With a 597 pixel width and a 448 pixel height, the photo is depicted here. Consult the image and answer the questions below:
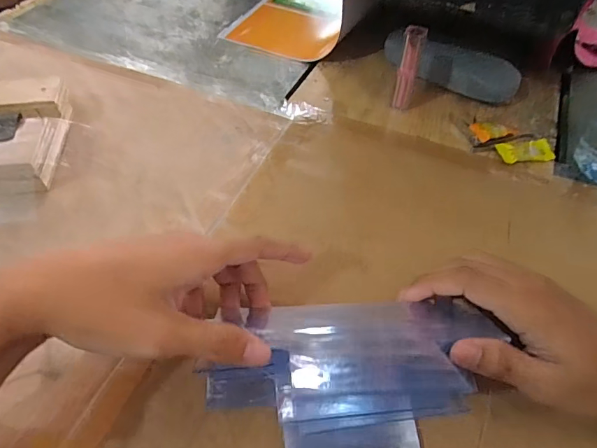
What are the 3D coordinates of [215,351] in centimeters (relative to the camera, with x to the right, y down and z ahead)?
(-4.2, 6.5, 21.0)

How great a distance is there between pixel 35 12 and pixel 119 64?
0.661 ft

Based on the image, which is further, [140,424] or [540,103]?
[540,103]

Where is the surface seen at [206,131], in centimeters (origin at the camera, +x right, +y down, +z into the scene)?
(-9.2, -9.3, 41.6)

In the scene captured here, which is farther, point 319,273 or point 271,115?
point 271,115

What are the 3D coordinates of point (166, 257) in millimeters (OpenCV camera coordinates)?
(-69, 17, 215)

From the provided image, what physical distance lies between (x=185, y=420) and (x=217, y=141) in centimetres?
25.1

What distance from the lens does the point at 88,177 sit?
1.241ft

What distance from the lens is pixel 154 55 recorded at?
0.52 metres

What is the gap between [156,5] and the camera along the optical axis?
1.988 ft

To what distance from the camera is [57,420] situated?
25.0 cm

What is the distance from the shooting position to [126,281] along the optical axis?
20.4 centimetres

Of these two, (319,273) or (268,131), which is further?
(268,131)

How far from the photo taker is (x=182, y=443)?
248 millimetres

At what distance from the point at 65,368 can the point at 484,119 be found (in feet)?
1.45

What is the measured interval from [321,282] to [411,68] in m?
0.25

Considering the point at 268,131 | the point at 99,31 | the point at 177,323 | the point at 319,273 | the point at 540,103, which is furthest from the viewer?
the point at 99,31

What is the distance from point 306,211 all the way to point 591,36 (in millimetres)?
483

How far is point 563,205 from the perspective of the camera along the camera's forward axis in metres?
0.38

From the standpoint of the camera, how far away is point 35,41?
0.52 m

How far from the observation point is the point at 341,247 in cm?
33.7

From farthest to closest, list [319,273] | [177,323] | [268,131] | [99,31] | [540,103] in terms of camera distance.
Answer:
[99,31], [540,103], [268,131], [319,273], [177,323]

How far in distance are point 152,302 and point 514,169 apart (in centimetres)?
35.3
